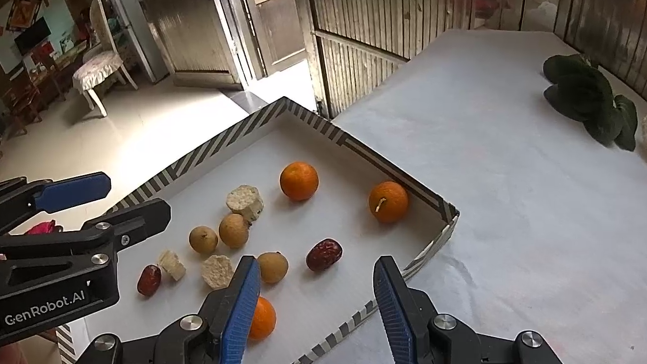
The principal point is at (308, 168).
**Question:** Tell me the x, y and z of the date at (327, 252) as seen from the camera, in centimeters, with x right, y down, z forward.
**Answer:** (1.1, 4.7, 21.5)

